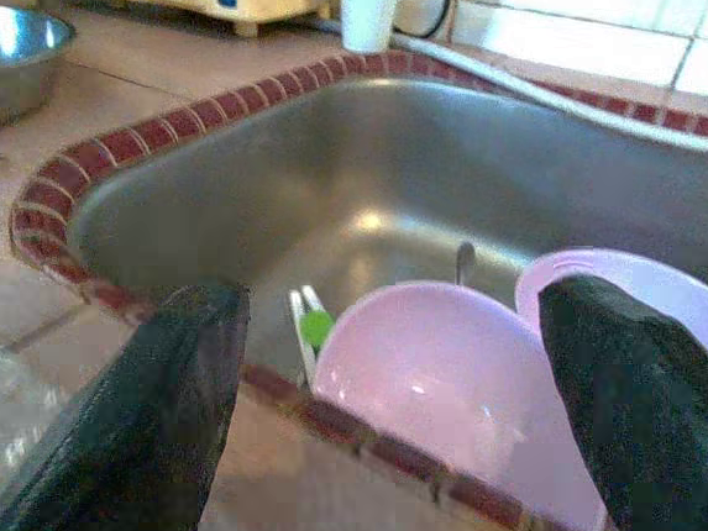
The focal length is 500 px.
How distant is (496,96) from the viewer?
0.370 meters

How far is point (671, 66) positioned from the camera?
38.0 centimetres

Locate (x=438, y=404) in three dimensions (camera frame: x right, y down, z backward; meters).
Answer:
(0.042, 0.070, -0.251)

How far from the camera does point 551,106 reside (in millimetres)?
351

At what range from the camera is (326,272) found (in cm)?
38.5

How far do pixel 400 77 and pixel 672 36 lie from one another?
0.677 ft

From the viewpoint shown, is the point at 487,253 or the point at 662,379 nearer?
the point at 662,379

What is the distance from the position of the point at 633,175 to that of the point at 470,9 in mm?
207

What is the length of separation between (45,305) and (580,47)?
423mm

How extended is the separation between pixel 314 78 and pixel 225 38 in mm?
101

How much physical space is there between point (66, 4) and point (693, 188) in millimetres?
537

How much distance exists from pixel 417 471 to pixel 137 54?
0.350 meters

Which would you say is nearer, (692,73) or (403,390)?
(403,390)

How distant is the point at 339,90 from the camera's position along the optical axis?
0.374 m

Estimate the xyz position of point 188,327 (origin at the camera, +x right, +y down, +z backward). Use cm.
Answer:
(-2.5, 0.9, -7.4)

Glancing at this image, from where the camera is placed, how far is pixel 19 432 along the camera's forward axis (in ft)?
0.364

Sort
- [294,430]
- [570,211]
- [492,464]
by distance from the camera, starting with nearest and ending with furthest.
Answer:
[294,430] < [492,464] < [570,211]

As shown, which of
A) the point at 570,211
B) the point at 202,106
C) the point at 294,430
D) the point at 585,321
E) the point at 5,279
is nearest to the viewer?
the point at 585,321

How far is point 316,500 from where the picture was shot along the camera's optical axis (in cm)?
10.4

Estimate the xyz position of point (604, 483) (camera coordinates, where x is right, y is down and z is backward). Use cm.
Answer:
(4.0, 3.5, -7.9)

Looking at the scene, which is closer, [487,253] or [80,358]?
[80,358]

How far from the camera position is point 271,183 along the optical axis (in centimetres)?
34.4

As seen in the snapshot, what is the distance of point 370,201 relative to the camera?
42.0 centimetres
